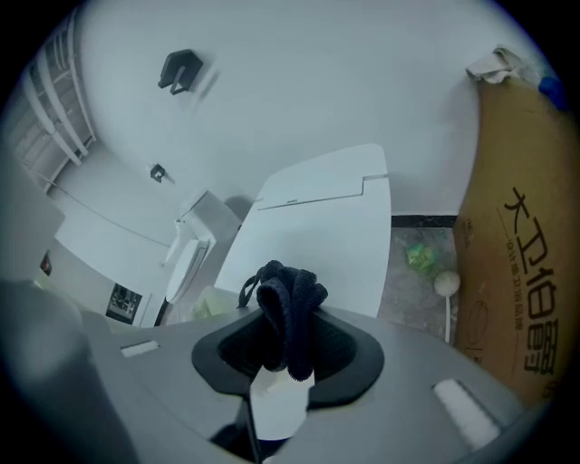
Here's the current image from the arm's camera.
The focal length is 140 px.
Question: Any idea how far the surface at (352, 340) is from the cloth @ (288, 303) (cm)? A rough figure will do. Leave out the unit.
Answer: 5

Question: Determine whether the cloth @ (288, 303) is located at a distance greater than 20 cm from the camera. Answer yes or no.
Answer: no

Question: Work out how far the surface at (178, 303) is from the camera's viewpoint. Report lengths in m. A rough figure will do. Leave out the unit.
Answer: 0.64

